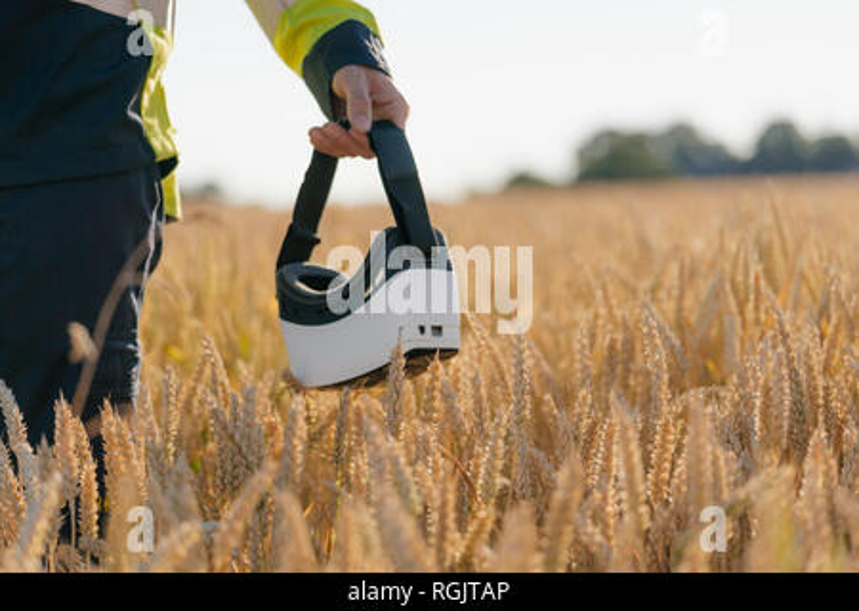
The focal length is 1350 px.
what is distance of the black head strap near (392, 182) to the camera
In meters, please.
Approx. 1.44 meters.
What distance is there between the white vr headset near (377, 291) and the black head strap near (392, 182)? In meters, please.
Approx. 0.12 meters.
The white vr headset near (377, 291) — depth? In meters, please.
Approx. 1.44 meters.
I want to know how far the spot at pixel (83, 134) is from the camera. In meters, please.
Approx. 1.55 meters.
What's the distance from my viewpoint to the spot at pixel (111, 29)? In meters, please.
Approx. 1.58 meters.
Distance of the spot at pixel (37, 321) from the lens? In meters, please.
Approx. 1.56 meters.
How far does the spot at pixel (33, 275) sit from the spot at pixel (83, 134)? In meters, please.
Approx. 0.17 meters.
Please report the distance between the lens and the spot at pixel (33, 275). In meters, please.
Approx. 1.55 meters.
